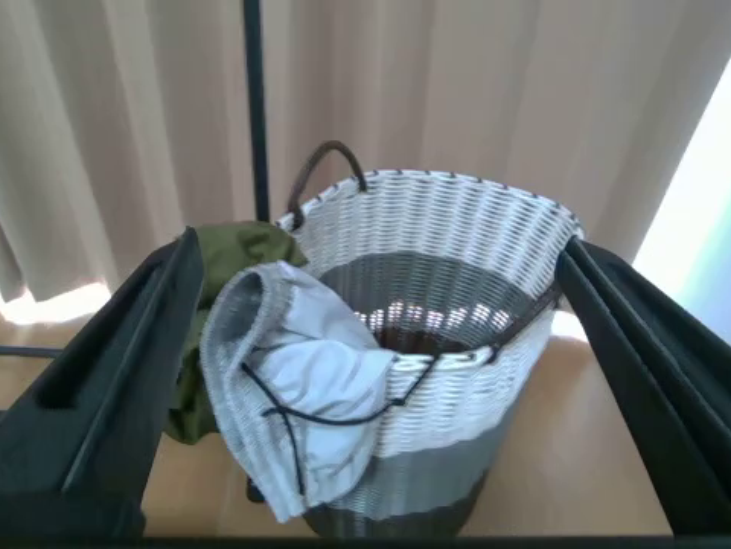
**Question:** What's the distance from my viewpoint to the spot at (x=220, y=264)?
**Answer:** ~0.520 metres.

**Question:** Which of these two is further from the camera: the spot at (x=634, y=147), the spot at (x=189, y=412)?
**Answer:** The spot at (x=634, y=147).

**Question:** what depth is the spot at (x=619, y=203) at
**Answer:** ~0.991 metres.

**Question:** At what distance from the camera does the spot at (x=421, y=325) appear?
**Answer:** ~0.857 metres.

